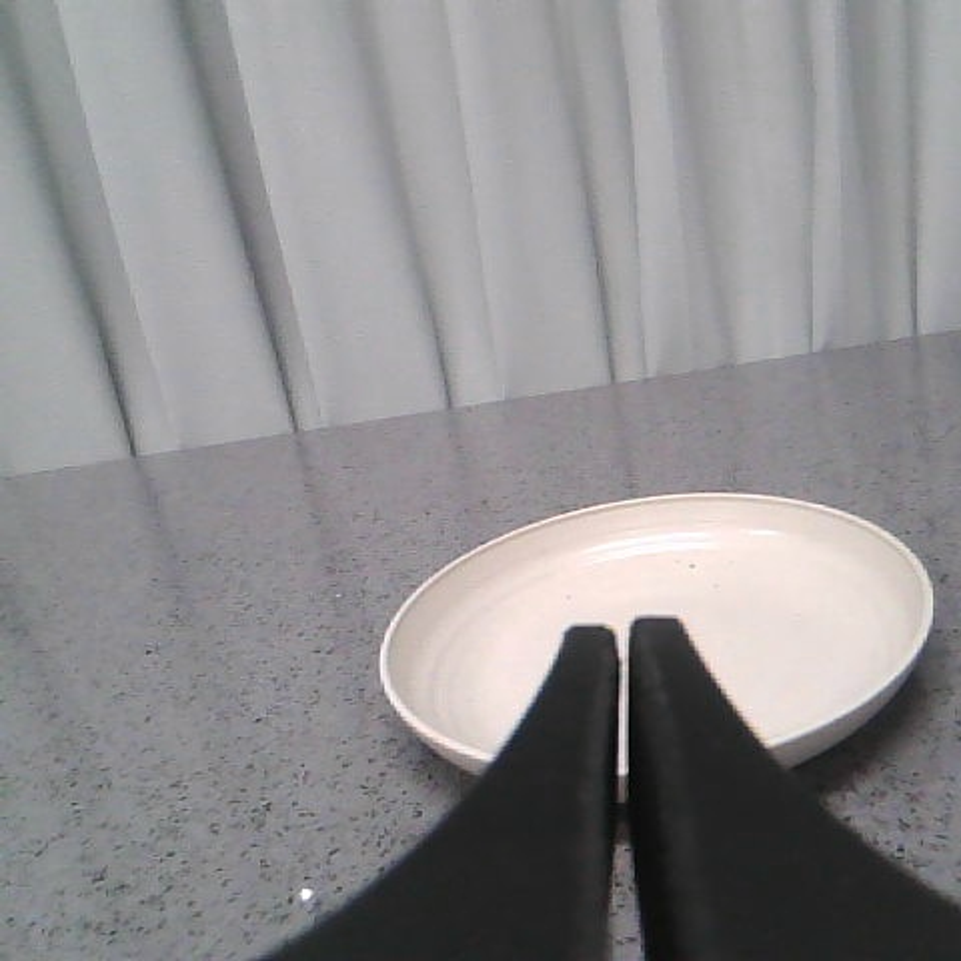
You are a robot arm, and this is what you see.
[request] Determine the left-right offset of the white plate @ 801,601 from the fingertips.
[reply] Right by 3.0in.
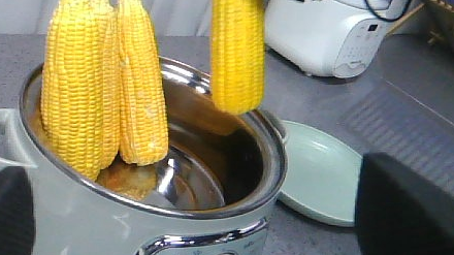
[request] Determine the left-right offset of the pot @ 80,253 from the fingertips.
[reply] Left by 3.0in.
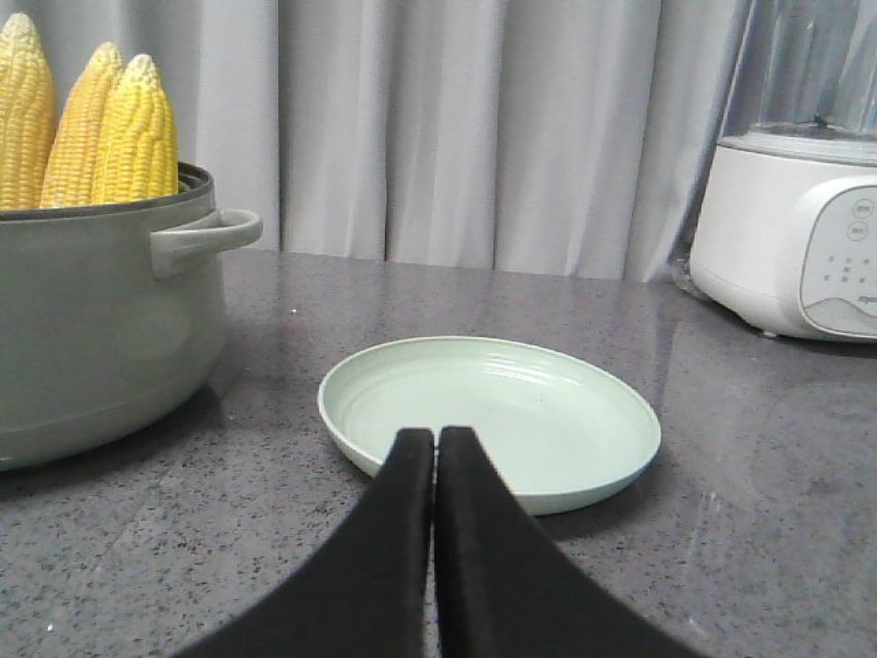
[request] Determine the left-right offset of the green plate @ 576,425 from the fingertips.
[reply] Right by 3.5in.
